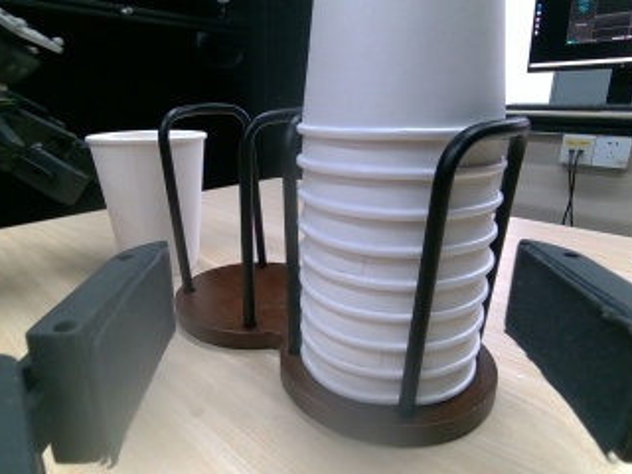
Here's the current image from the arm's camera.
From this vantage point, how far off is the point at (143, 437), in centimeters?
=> About 17.9 cm.
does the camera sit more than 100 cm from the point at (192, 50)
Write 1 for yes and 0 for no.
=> 1
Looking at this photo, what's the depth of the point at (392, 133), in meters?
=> About 0.144 m.
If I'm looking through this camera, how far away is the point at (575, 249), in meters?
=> About 0.413 m.
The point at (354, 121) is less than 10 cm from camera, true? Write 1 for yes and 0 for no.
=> 0
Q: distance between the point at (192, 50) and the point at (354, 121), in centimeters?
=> About 145.9 cm.
